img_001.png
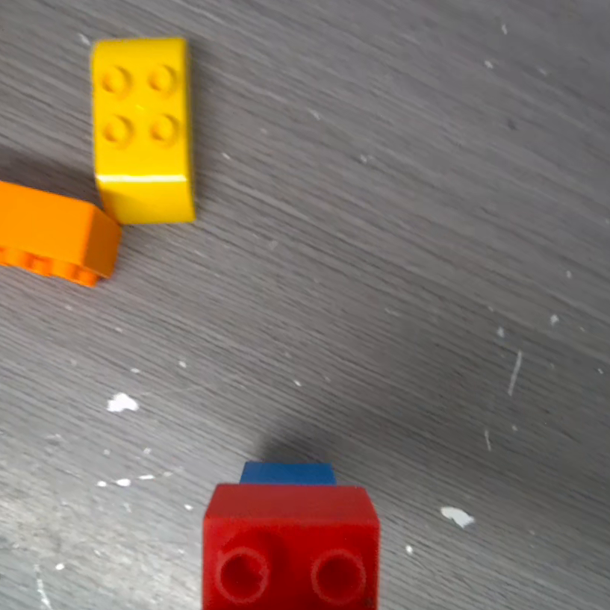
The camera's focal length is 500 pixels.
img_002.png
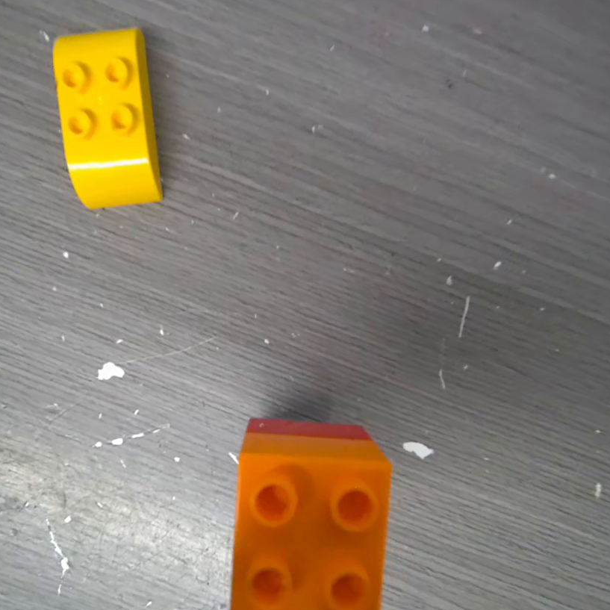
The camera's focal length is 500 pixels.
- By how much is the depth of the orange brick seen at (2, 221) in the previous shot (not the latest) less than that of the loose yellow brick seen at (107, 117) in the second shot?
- 27 mm
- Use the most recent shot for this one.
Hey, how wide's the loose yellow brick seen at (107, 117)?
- 33 mm
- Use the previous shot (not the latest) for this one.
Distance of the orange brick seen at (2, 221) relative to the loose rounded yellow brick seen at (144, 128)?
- 54 mm
